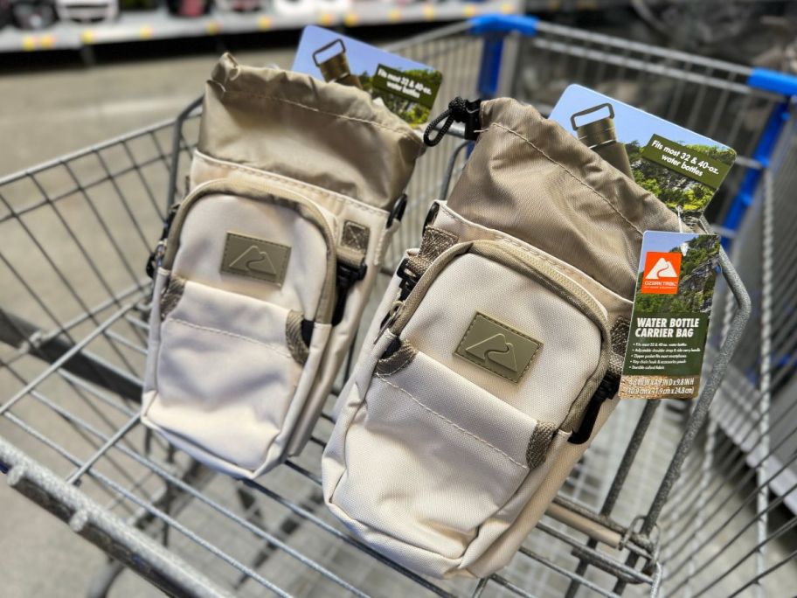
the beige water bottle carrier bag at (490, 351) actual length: 24.3 centimeters
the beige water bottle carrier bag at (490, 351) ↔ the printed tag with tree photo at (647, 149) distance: 13.9 centimeters
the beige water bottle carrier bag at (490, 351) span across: 13.5 centimeters
